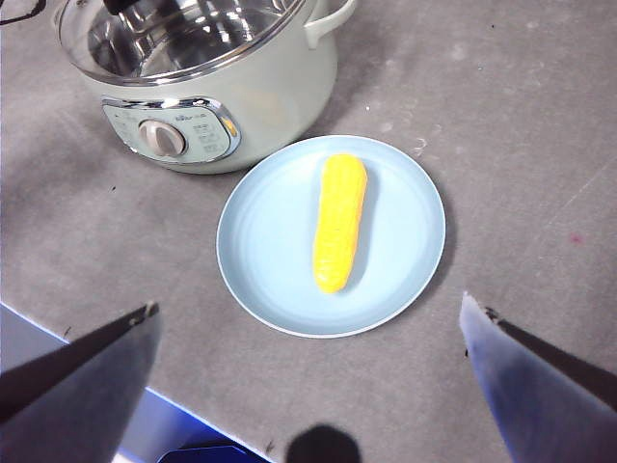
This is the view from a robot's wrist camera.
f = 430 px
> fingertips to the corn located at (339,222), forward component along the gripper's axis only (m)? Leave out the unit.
0.223
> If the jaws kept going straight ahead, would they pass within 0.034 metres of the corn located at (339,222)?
no
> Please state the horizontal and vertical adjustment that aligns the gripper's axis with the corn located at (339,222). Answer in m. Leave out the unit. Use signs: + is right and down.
(0.020, 0.052)
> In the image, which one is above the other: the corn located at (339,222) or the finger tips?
the corn located at (339,222)
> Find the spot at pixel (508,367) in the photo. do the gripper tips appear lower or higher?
higher
